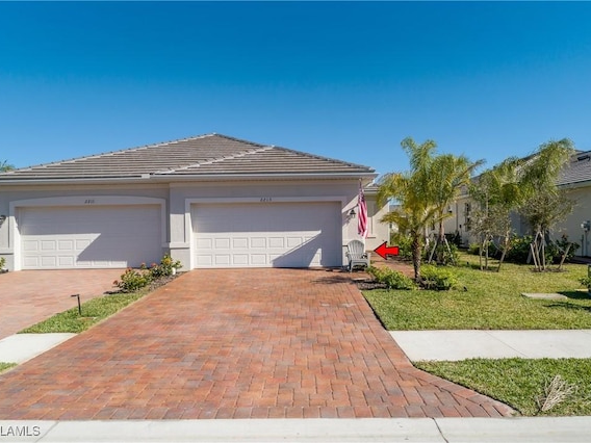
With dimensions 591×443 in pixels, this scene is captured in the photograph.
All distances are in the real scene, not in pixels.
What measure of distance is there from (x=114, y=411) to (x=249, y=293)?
223 inches

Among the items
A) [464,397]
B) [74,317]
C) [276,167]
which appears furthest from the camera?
[276,167]

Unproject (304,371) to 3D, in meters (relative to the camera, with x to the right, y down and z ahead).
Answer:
(0.11, 1.91, 4.68)

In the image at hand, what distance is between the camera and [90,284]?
11.3m

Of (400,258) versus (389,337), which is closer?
(389,337)

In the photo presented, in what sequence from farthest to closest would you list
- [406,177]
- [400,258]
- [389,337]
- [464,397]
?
1. [400,258]
2. [406,177]
3. [389,337]
4. [464,397]

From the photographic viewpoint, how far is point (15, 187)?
14.1 m

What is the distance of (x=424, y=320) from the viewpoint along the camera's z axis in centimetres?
670

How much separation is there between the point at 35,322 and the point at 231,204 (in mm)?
7408

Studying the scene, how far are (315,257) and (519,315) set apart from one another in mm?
7616

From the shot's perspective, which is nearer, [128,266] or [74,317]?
[74,317]

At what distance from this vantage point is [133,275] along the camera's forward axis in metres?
10.1

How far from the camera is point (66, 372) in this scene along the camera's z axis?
479 cm

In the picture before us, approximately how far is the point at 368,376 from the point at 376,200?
17048 millimetres

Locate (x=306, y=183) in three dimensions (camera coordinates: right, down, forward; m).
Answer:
(0.41, -1.39, 13.51)

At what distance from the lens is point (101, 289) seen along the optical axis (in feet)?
34.3

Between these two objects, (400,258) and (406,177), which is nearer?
(406,177)

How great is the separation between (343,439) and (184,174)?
451 inches

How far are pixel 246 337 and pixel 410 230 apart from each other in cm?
664

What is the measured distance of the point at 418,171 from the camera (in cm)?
1105

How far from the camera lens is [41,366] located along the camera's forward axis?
5.02 m

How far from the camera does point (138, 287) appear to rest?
398 inches

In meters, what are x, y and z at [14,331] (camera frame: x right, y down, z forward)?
(-5.07, 1.98, 6.72)
